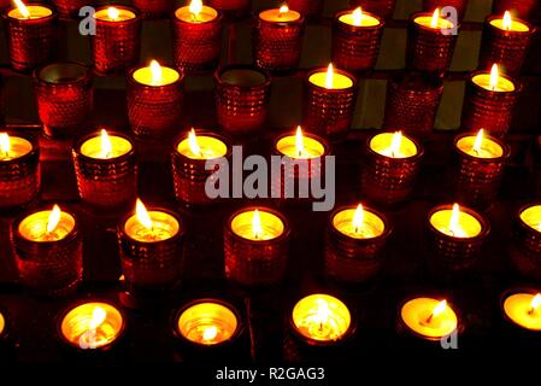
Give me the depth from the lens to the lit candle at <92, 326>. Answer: From where the picture was taken, the lit candle at <92, 326> is about 0.889m away.
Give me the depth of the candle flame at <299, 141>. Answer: From where the picture was taken, the candle flame at <299, 141> is about 1.017m away.
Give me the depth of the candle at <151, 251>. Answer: From where the picture was taken, the candle at <151, 251> is about 0.914m away.
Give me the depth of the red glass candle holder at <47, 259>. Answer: From where the picture was taken, the red glass candle holder at <47, 259> is about 0.919m away.
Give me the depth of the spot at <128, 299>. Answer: From where the picture was taken, the spot at <128, 299> is about 0.973m away.
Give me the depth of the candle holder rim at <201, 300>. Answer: From where the picture was taken, the candle holder rim at <201, 300> is about 0.914m away.
